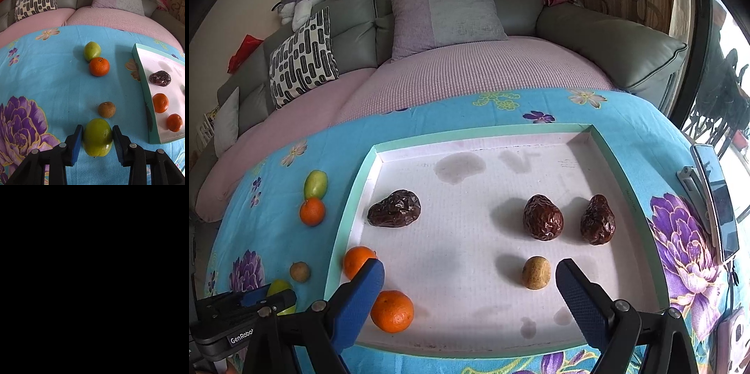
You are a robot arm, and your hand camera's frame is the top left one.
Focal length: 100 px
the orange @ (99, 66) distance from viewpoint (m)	0.156
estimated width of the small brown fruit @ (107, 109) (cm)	2.7
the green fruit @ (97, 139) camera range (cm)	10.1
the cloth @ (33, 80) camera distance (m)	0.159
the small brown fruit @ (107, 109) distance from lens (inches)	5.2
